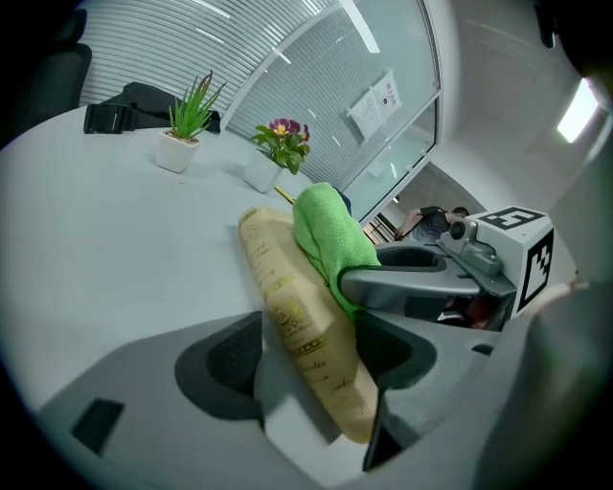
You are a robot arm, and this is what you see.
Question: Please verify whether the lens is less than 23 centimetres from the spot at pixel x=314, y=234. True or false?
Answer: true

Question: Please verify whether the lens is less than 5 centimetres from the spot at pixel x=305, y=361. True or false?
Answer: false

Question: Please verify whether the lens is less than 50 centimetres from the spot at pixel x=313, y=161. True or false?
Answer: false

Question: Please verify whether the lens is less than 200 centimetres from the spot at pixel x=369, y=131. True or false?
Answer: true

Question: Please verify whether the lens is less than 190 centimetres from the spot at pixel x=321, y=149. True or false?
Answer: true

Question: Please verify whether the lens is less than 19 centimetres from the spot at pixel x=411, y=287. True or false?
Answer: true

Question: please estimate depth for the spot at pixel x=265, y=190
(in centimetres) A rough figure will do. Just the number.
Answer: 28

